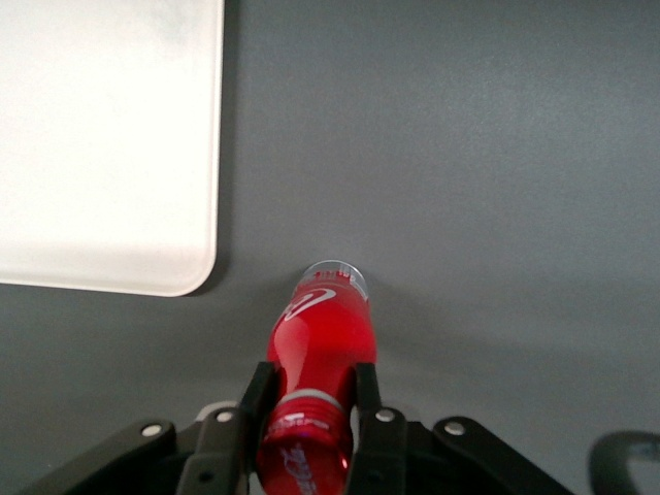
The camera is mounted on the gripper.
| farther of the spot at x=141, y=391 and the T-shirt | not visible |
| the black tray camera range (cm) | not visible |
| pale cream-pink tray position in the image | x=104, y=144 |
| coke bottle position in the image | x=322, y=335 |
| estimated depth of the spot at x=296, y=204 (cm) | 27.8 |
